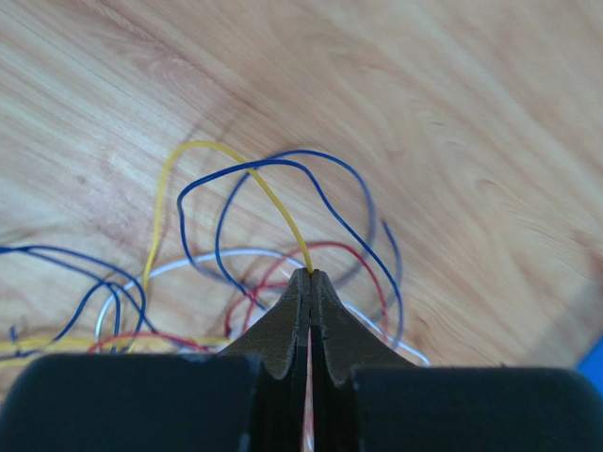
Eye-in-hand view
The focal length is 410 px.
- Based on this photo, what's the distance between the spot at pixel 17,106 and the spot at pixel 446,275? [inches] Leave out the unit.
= 9.1
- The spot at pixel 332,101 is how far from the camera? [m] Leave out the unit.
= 0.197
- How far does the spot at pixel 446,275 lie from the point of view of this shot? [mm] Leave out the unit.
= 242
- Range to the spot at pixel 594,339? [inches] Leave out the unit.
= 11.2
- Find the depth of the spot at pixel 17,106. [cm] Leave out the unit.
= 17.2
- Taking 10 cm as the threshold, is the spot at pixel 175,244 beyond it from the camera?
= Yes.
